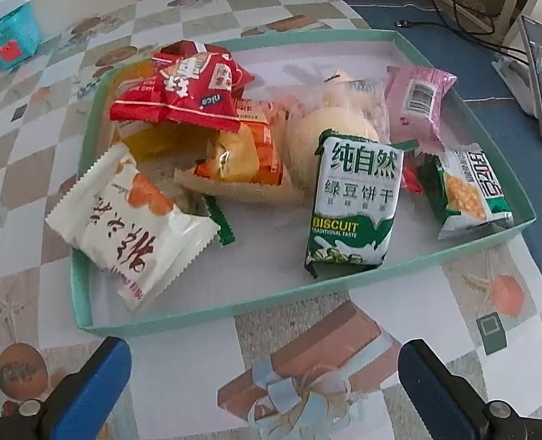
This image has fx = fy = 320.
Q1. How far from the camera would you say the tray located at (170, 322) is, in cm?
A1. ~14.4 cm

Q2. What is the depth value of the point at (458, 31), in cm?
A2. ~35.5 cm

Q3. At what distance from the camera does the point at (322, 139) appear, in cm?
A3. ~15.3 cm

